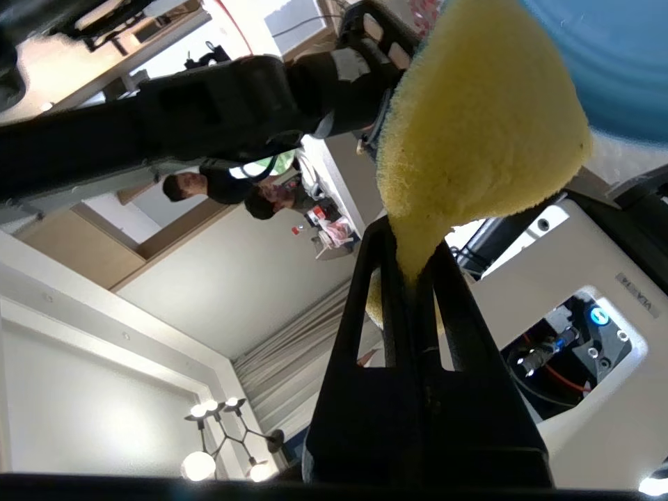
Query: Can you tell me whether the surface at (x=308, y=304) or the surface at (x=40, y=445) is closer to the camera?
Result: the surface at (x=40, y=445)
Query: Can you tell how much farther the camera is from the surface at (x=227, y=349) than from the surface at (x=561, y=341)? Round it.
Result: 4.5 meters
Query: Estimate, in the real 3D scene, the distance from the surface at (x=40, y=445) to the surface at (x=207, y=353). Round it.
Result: 2.2 meters
